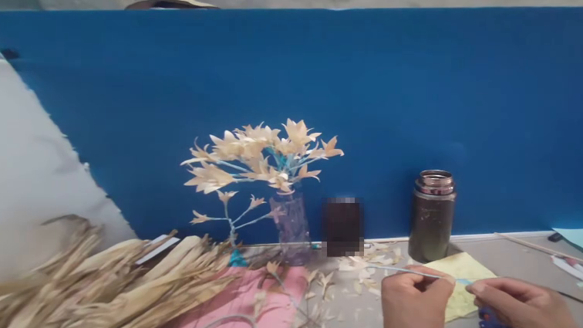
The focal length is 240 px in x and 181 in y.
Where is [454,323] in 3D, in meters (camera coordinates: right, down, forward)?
(0.237, 0.322, 0.300)

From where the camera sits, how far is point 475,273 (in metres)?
0.362

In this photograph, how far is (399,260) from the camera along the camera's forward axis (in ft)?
1.506

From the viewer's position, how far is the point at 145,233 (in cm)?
66.0

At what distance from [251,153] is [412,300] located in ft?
1.030

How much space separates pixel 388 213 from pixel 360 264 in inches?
14.63

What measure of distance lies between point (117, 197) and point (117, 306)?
0.989ft

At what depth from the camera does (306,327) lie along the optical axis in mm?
363

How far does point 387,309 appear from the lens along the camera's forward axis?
22.7cm

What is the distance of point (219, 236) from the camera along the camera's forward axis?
2.150ft

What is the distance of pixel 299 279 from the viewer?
0.465m

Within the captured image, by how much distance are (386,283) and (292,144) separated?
0.269m

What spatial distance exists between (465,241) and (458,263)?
0.356 feet

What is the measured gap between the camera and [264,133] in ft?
1.360

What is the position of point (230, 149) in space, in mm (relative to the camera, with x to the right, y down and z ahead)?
(-76, -25, 368)

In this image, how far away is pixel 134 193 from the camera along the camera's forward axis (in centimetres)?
62.8

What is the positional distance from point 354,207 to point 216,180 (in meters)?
0.282

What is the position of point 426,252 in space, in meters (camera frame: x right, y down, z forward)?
(0.264, 0.240, 0.425)
